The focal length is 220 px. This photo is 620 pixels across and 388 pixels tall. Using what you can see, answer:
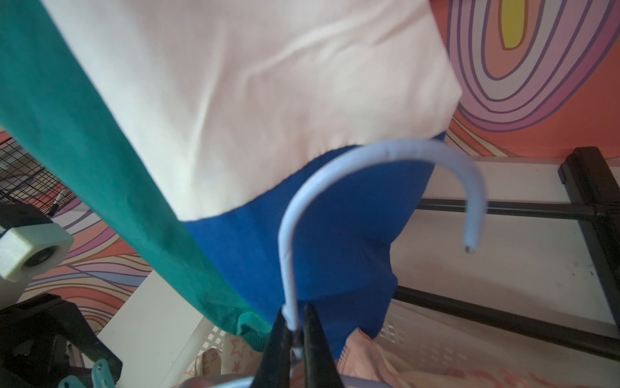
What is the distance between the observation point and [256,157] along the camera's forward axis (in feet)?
0.230

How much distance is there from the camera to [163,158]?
6.5 cm

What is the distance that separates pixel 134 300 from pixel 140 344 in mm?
144

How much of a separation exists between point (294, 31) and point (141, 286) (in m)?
0.740

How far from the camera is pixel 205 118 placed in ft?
0.202

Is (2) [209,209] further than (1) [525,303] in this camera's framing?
No

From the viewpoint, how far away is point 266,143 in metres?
0.070

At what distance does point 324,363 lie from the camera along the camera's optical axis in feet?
0.206

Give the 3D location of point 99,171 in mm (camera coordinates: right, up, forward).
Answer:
(-93, 10, 101)

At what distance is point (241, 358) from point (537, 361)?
1.097 feet

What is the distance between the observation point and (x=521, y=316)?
0.796 feet

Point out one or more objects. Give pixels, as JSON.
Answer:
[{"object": "pale blue hanger", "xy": [368, 157]}]

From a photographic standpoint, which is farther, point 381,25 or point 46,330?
point 46,330

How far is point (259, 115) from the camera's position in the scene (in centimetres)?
6.8

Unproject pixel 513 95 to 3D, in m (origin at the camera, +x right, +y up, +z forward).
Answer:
(0.366, 0.156, 0.371)

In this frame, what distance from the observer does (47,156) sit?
9.0 cm

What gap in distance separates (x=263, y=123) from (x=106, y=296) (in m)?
0.811

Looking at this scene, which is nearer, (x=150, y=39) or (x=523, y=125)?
(x=150, y=39)
